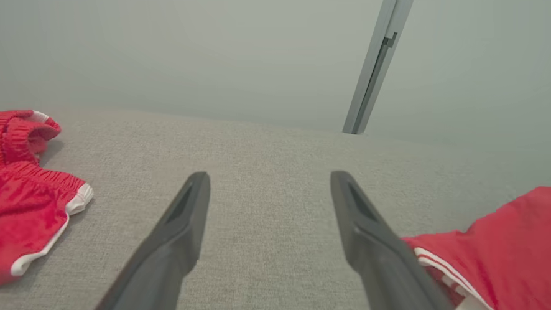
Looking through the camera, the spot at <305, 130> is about 451 millimetres away.
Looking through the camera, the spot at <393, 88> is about 765 millimetres away.
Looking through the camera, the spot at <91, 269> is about 198 millimetres away.
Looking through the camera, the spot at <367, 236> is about 75 millimetres away.
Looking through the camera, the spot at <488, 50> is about 731 millimetres away.
